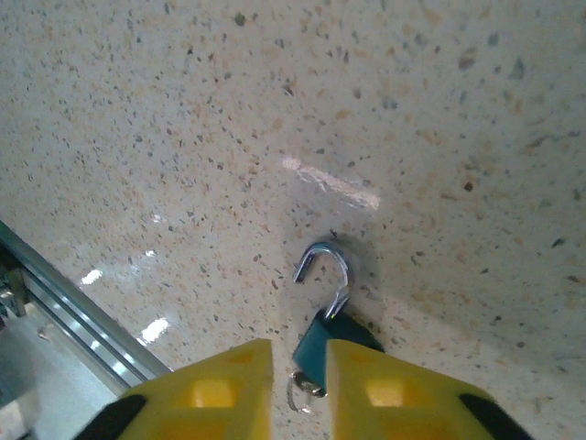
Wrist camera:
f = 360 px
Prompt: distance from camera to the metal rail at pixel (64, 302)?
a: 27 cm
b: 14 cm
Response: a

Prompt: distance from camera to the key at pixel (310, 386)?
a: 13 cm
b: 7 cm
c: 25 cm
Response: a

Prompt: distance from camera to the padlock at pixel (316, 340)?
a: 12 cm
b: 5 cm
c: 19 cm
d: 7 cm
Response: a

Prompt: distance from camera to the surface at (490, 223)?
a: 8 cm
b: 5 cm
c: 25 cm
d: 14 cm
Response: a

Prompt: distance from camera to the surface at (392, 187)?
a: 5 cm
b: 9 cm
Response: b

